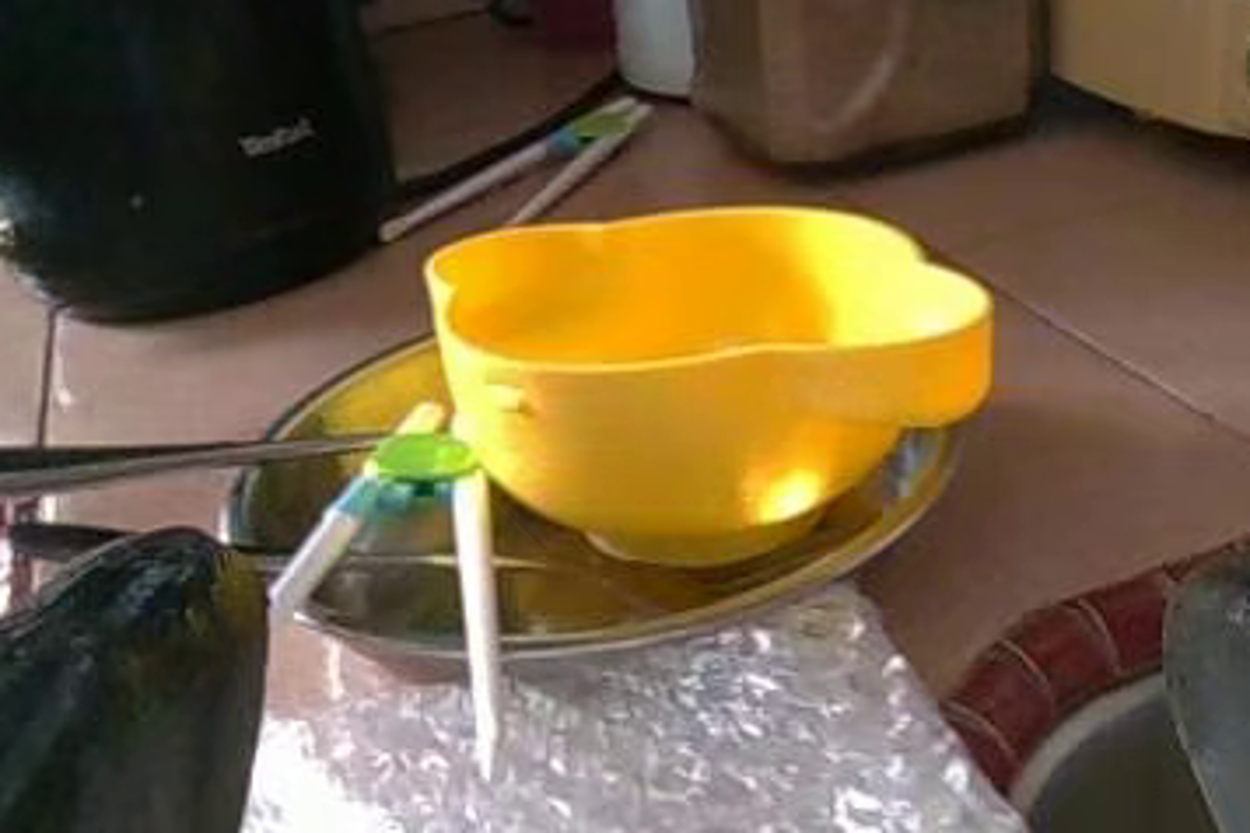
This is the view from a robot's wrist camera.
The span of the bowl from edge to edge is 109 millimeters.
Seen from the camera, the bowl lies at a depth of 261 millimeters.
